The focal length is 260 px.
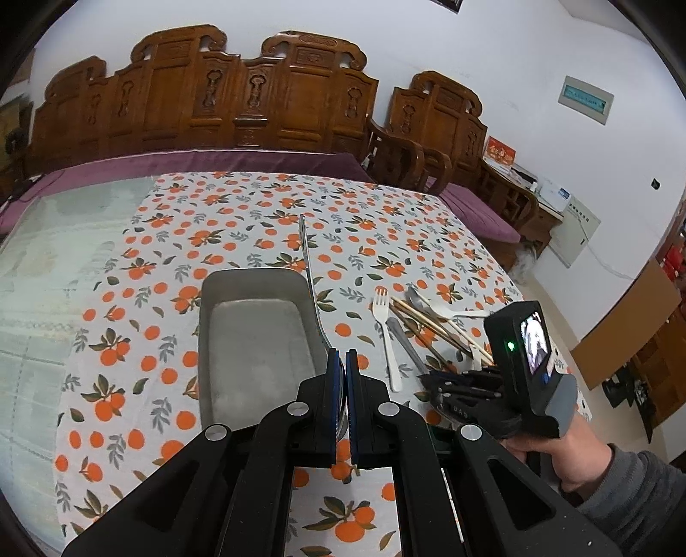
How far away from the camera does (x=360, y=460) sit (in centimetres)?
6.5

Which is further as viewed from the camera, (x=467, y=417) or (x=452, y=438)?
(x=467, y=417)

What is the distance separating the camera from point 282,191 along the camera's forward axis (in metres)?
0.564

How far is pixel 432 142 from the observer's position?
4.271ft

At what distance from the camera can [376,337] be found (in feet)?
1.121

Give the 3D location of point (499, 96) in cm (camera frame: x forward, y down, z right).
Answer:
(115.1, -129.3, 104.0)

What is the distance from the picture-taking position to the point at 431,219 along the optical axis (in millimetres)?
662

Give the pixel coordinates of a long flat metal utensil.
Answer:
(310, 274)

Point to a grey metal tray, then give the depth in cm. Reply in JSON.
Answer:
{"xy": [252, 342], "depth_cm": 28.8}

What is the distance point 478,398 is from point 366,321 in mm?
186

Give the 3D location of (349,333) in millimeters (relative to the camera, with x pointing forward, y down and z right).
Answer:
(335, 54, 9)

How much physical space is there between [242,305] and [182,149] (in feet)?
3.744

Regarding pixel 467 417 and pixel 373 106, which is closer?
pixel 467 417

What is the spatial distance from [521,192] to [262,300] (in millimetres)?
1461

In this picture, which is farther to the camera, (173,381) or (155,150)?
(155,150)

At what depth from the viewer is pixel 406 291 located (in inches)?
16.66

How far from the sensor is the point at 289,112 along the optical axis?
1034 mm

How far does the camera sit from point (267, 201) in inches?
20.46

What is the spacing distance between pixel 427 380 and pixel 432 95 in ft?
5.002
